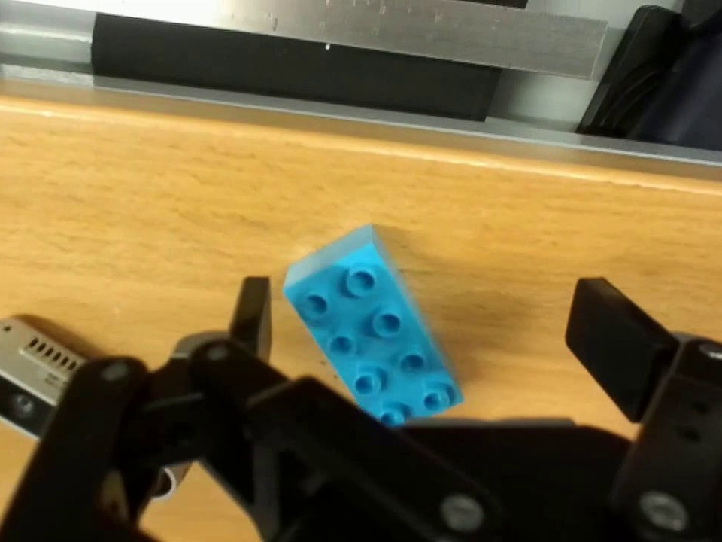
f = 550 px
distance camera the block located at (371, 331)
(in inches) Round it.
9 inches or so.

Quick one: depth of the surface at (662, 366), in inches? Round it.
It's 5 inches away.

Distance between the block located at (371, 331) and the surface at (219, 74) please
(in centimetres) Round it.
They're about 18 centimetres apart.

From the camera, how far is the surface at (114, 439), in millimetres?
Its depth is about 86 millimetres.

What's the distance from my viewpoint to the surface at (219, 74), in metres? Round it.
About 0.31 metres.

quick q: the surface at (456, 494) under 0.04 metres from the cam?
No

